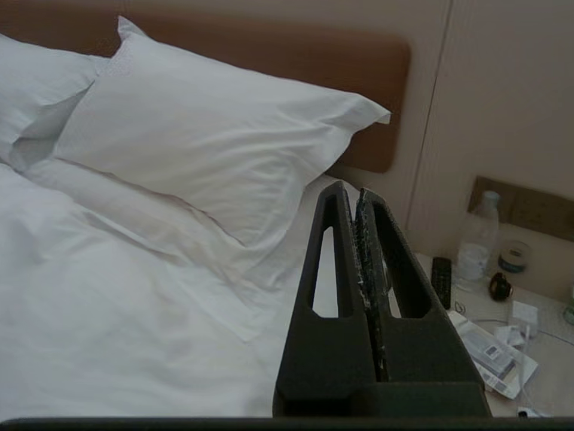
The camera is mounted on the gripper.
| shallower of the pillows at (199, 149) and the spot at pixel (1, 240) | spot at pixel (1, 240) |
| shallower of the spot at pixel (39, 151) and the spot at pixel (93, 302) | spot at pixel (93, 302) |
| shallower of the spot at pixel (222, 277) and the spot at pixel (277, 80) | spot at pixel (222, 277) |
